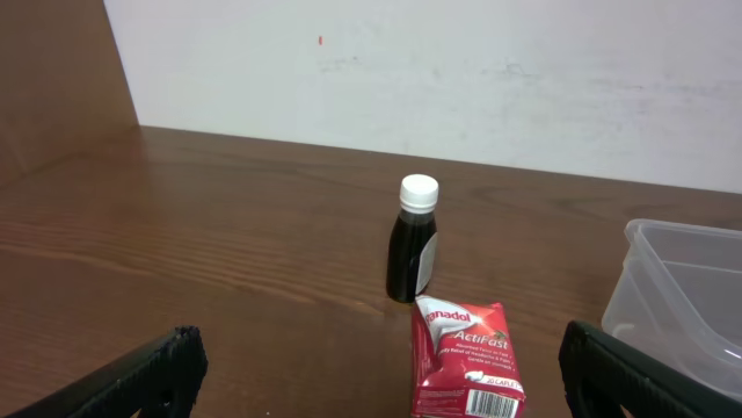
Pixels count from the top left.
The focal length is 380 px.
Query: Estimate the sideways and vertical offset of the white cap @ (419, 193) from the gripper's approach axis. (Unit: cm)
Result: It's 3.5 centimetres to the right and 4.4 centimetres down.
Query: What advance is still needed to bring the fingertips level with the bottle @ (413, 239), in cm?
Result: About 19.6 centimetres, forward only.
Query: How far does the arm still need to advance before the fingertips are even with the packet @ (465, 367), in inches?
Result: 4.0 inches.
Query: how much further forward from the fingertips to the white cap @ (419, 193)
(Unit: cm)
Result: Roughly 19.6 centimetres ahead of the tips.
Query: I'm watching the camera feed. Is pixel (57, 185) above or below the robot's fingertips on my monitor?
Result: In the 2D image, pixel (57, 185) is above the robot's fingertips.
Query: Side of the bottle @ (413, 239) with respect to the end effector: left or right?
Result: Right, judging by the image.
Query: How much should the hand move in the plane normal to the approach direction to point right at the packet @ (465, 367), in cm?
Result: To center the packet @ (465, 367) on the tool axis, the gripper moves 5.9 centimetres to the right and 12.4 centimetres down.
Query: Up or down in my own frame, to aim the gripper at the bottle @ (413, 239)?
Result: In the gripper's frame, pointing straight at the bottle @ (413, 239) requires the gripper to move down.
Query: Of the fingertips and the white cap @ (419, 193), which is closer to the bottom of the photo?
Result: The fingertips are nearer the bottom of the photo than the white cap @ (419, 193).
